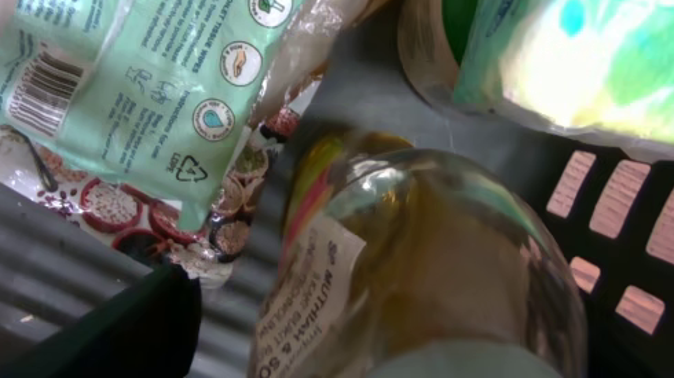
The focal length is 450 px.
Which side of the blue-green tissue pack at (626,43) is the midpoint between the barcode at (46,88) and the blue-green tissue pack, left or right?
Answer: left
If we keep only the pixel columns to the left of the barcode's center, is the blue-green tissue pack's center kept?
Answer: no
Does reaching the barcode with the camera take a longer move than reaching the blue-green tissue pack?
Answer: yes
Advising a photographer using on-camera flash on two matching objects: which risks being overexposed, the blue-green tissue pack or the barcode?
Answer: the blue-green tissue pack
